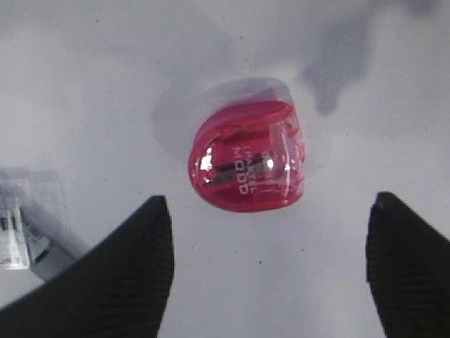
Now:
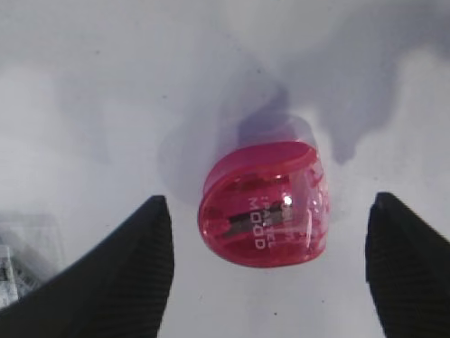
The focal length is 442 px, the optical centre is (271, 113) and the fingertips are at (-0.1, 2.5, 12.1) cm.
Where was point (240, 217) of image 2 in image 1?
[226, 166]
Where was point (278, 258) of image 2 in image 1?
[260, 203]
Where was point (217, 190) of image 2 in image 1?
[204, 143]
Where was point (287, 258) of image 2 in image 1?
[268, 202]
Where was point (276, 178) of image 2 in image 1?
[256, 131]
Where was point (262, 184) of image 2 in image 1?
[244, 137]
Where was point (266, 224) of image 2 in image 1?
[248, 172]
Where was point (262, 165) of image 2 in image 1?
[243, 120]
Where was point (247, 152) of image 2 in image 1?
[229, 109]
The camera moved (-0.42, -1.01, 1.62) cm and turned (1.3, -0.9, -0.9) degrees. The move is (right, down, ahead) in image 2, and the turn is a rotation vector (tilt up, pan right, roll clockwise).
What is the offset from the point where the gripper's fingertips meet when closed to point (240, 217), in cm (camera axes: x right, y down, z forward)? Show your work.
Match in image 1: (226, 166)
Lens distortion: small
Without the rotation = (226, 166) rotated by (-1.3, 0.9, 0.9) degrees = (232, 175)
Parallax in y = 175 - 217 = -42 px
Pixels from centre = 175 - 113 = 62 px
Depth = (focal length * move down - pixels from centre * move ahead) / parallax = (442 * (-1.01) - 62 * 1.62) / (-42) = (-446.42 - 100.44) / (-42) = -546.86 / (-42) = 13.0 cm
Right of the camera = (x - centre x) * depth / focal length = (240 - 271) * 13.0 / 442 = -0.9 cm
Down from the camera = (y - centre y) * depth / focal length = (217 - 113) * 13.0 / 442 = 3.1 cm
From the fingertips = (right, down, depth) - fingertips = (-0.9, 3.1, 13.0) - (-0.1, 2.5, 12.1) = (-0.8, 0.6, 0.9) cm
Between the fingers? maybe
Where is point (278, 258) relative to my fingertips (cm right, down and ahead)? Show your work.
Match in image 1: (260, 203)
Lens distortion: small
Without the rotation = (260, 203) rotated by (-1.3, 0.9, 0.9) degrees = (265, 213)
Parallax in y = 213 - 258 = -45 px
Pixels from centre = 213 - 113 = 100 px
Depth = (focal length * move down - pixels from centre * move ahead) / parallax = (442 * (-1.01) - 100 * 1.62) / (-45) = (-446.42 - 162) / (-45) = -608.42 / (-45) = 13.5 cm
Right of the camera = (x - centre x) * depth / focal length = (278 - 271) * 13.5 / 442 = 0.2 cm
Down from the camera = (y - centre y) * depth / focal length = (258 - 113) * 13.5 / 442 = 4.4 cm
From the fingertips = (right, down, depth) - fingertips = (0.2, 4.4, 13.5) - (-0.1, 2.5, 12.1) = (0.3, 1.9, 1.4) cm
Between the fingers? no
